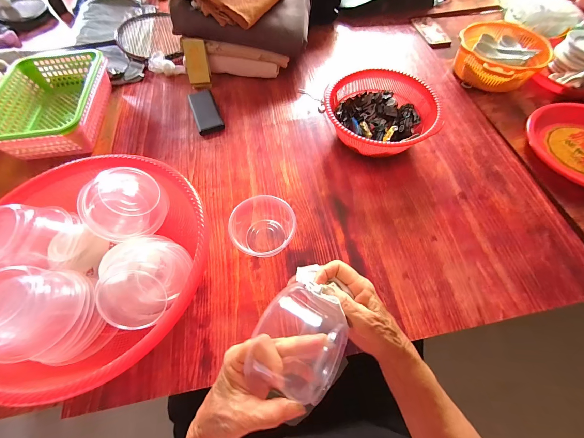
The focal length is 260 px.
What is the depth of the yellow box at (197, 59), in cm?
68.6
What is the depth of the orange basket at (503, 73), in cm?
68.3
